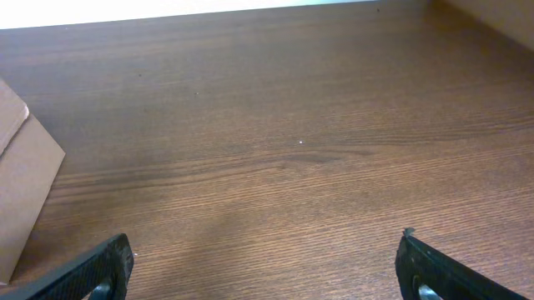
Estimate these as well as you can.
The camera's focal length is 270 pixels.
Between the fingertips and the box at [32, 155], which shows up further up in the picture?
the box at [32, 155]
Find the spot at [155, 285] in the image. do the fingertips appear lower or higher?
higher
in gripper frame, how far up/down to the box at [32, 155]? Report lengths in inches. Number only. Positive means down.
1.4
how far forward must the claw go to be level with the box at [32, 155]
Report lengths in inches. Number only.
5.7
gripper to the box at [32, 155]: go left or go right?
left
